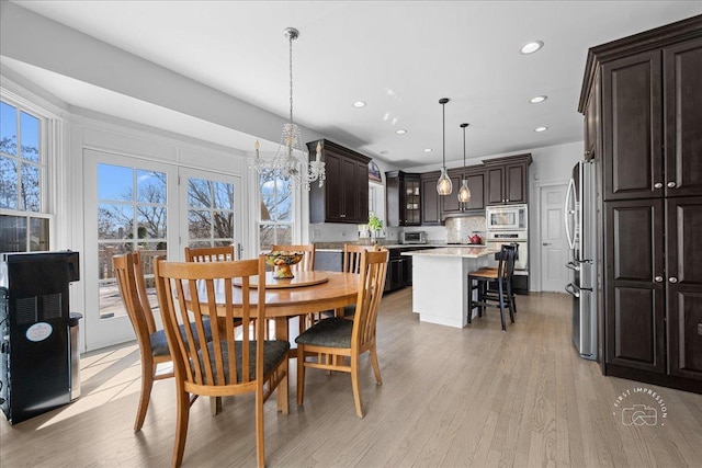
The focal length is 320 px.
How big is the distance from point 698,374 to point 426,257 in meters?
2.42

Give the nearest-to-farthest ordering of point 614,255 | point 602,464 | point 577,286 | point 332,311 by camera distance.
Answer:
point 602,464, point 614,255, point 577,286, point 332,311

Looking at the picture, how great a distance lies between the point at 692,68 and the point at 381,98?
2.50 metres

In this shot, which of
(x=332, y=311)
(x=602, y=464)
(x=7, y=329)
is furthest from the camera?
(x=332, y=311)

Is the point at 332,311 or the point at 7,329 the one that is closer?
the point at 7,329

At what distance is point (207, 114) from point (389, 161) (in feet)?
14.1

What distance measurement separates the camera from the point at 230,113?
3.55 meters

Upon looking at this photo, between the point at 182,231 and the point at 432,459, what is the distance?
3424 millimetres

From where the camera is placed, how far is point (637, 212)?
2.31m

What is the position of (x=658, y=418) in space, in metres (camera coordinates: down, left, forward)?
(1.09, -1.82, 1.89)

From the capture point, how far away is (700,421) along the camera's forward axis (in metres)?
1.84

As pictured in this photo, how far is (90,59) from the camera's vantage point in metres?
2.45

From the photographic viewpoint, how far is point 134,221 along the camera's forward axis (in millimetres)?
3400

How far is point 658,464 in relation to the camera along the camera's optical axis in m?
1.52

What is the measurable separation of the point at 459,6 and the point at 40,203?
3.63 meters

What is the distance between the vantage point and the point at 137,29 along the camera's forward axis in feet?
7.76

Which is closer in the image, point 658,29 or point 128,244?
point 658,29

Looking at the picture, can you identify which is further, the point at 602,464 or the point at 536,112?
the point at 536,112

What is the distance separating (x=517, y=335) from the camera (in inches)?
133

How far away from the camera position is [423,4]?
2.16m

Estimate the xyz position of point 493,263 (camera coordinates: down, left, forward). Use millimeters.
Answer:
(516, -2473, 5570)

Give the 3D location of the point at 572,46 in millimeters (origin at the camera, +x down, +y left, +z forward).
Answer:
(-1560, -1839, 2662)

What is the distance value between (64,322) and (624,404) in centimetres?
368
